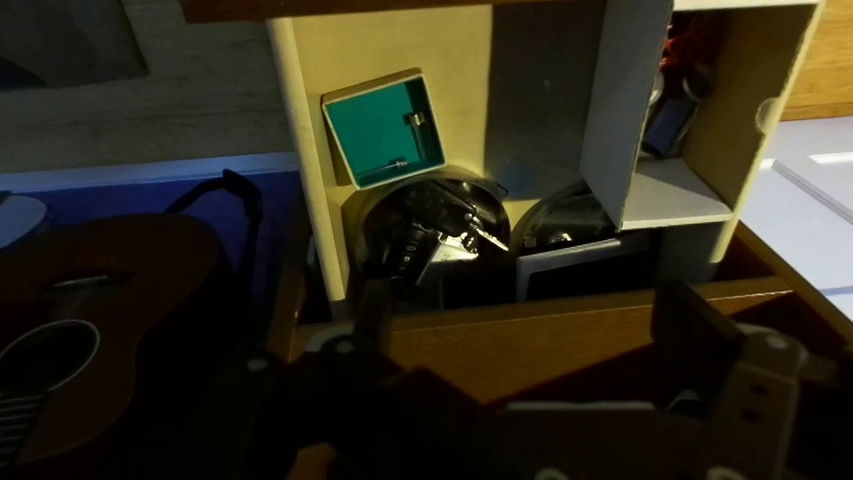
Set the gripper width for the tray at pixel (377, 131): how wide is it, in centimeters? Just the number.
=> 7.2
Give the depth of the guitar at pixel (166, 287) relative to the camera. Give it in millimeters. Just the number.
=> 708
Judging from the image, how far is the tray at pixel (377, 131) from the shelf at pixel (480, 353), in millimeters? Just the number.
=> 173
